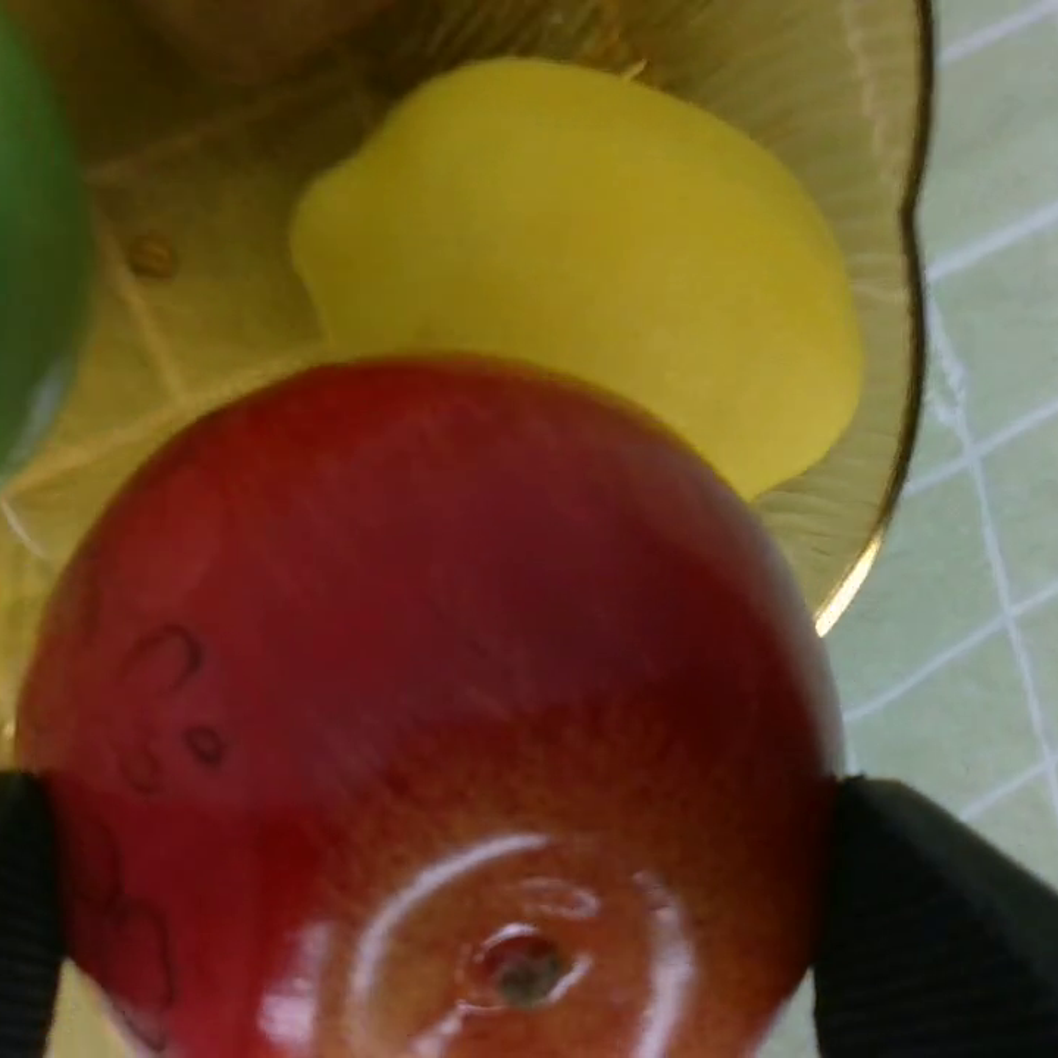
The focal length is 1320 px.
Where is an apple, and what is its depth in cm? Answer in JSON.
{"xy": [429, 736], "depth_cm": 9.5}
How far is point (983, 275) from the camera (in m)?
0.267
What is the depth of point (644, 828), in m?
0.098
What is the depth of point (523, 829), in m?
0.096
